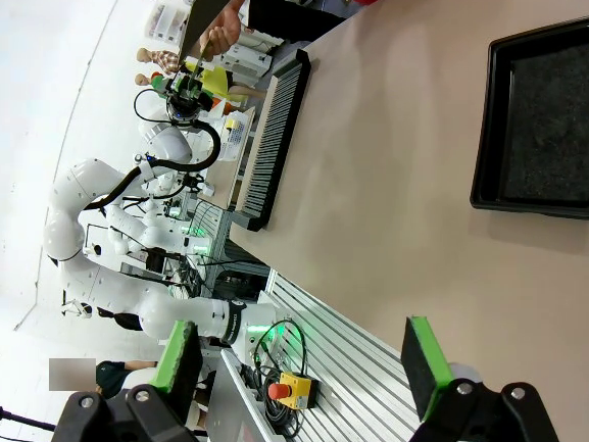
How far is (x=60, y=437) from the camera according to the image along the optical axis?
2.94 inches

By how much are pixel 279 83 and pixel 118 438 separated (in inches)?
41.12

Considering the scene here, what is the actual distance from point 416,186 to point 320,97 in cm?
42.5

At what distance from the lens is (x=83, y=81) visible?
4.252 metres

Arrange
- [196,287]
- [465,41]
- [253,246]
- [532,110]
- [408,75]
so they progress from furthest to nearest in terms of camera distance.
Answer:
[196,287] → [253,246] → [408,75] → [465,41] → [532,110]

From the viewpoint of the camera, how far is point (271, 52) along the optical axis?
4694 mm

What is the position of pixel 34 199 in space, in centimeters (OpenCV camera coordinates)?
(-370.0, -30.9, 429.8)

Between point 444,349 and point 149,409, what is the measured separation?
13.14 inches

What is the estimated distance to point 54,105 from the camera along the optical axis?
4.159 m

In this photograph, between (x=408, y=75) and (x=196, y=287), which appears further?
(x=196, y=287)

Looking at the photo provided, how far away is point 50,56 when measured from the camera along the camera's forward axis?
12.940 ft

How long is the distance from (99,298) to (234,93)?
3893 mm

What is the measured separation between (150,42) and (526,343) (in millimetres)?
5479

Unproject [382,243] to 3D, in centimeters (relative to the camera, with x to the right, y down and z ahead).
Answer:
(12.1, 3.1, 49.6)

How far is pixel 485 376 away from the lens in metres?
0.294

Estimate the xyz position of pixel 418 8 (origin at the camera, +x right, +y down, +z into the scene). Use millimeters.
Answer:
(207, -354, 517)

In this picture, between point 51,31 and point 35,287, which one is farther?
point 35,287

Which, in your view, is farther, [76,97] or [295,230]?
[76,97]

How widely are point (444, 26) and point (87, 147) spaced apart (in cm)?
515.9

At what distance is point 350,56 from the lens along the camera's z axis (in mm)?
704

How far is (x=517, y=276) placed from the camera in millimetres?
295

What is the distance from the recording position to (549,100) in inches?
10.96

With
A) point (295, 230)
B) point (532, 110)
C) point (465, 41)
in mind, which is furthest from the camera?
point (295, 230)
